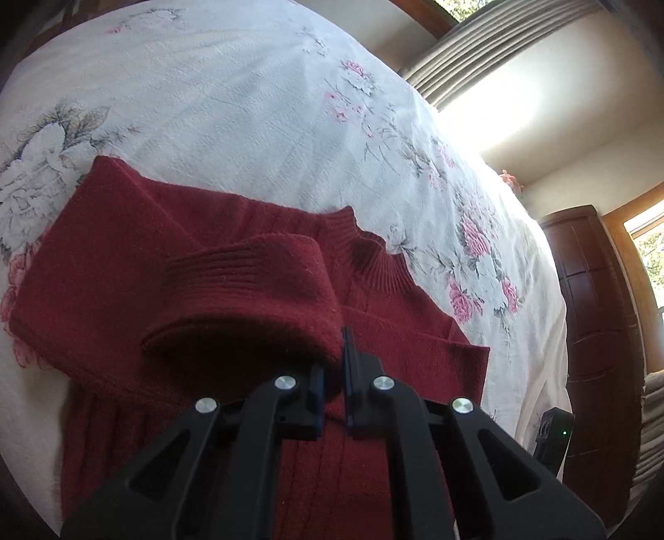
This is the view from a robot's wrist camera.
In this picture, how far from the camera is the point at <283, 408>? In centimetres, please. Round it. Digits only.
7
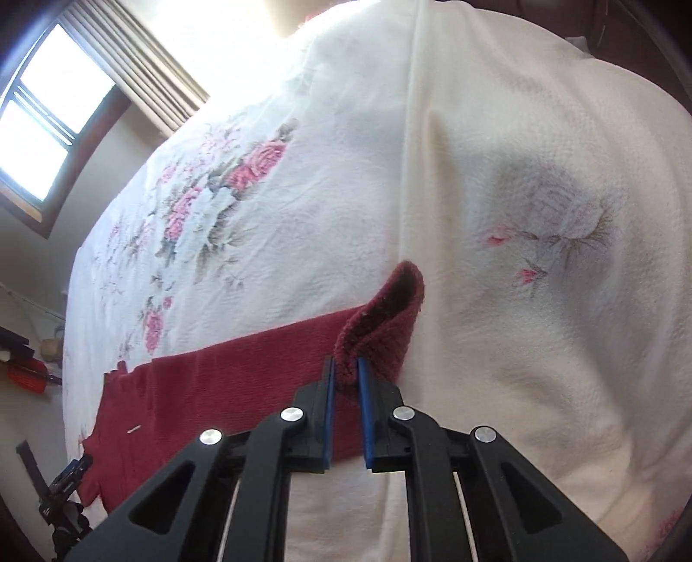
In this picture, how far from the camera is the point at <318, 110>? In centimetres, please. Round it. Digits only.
35
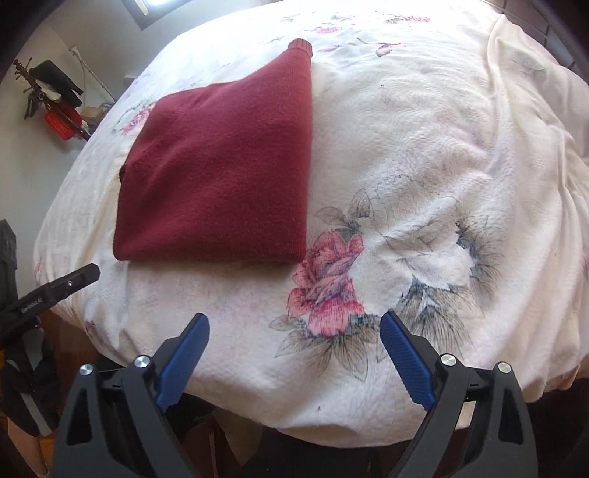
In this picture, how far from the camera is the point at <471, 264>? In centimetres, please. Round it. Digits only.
14
